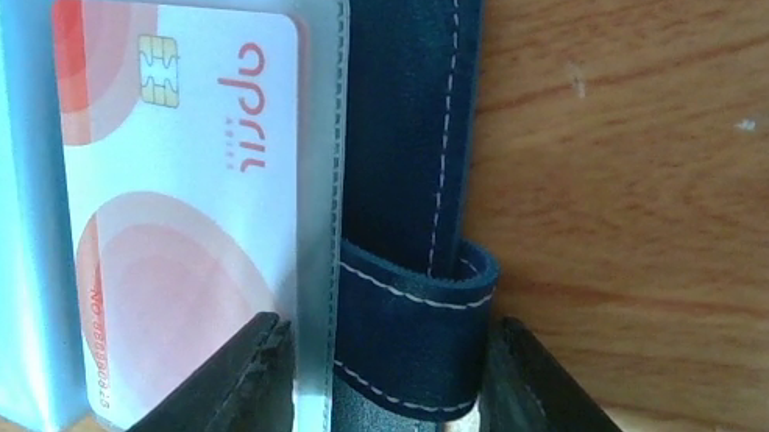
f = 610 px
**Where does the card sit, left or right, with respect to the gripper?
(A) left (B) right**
(A)

